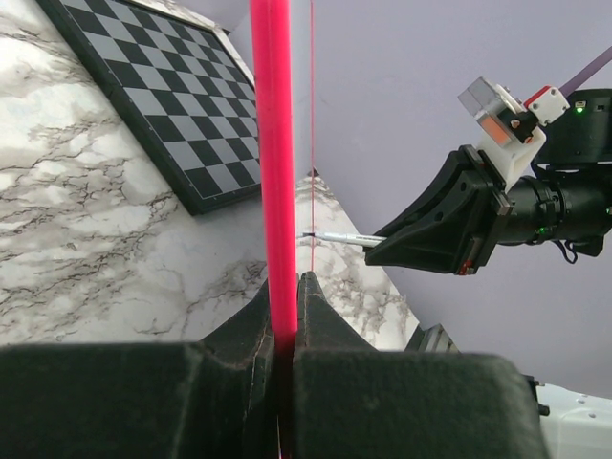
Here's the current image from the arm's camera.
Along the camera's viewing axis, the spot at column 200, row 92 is 0.493 m out.
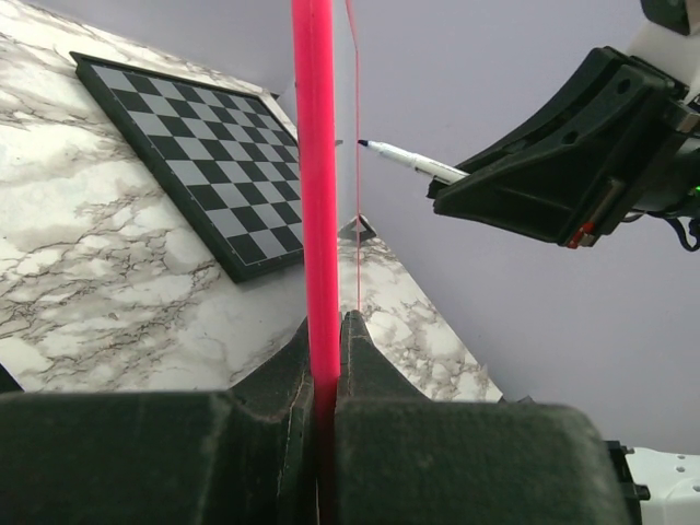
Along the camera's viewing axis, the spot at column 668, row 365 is 0.597 m out.
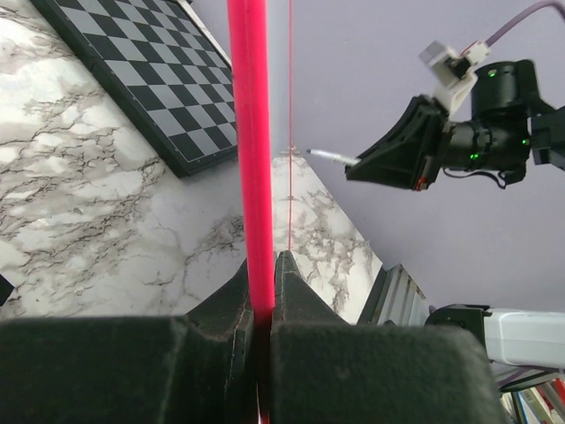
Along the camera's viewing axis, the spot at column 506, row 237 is 0.645 m out.
